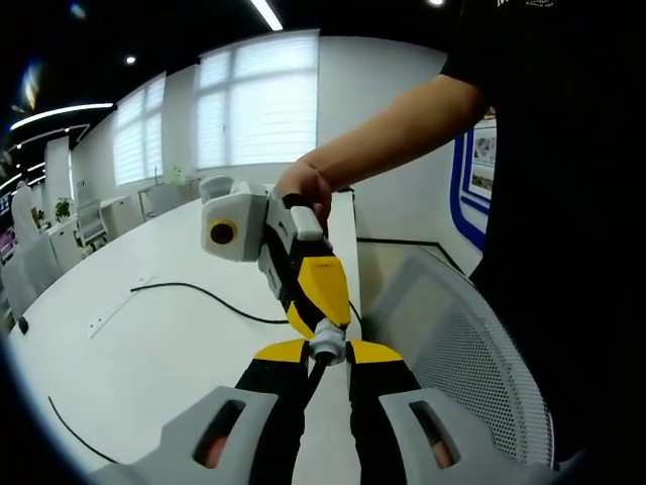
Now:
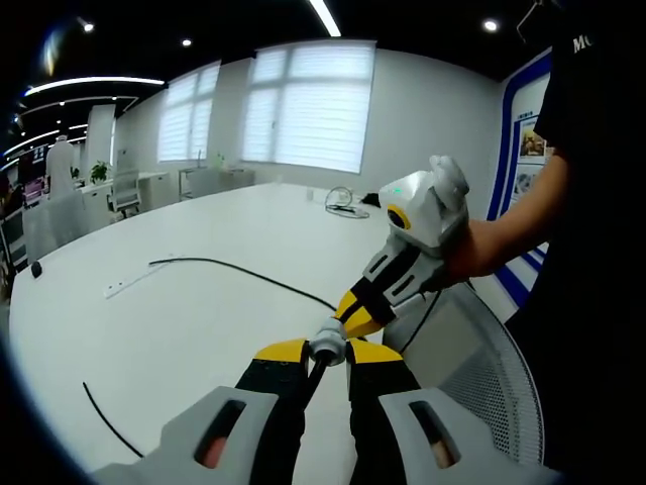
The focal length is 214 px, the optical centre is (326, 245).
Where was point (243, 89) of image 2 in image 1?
[191, 97]
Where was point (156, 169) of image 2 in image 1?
[117, 194]
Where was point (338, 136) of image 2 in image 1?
[290, 129]
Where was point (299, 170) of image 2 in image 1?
[256, 169]
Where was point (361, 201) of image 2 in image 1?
hidden
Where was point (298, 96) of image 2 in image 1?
[245, 95]
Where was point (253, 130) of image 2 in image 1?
[205, 137]
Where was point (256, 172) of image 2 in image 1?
[214, 178]
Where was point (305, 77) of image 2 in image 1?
[250, 75]
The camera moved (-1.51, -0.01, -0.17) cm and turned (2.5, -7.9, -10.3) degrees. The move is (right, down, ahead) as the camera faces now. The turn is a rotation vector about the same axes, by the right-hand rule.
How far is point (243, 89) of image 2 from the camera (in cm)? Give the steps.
In image 1: (191, 97)
Lens distortion: too large to triangulate
Depth ≈ 240.1 cm
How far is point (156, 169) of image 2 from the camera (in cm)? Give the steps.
In image 1: (117, 194)
Lens distortion: too large to triangulate
Depth ≈ 349.8 cm
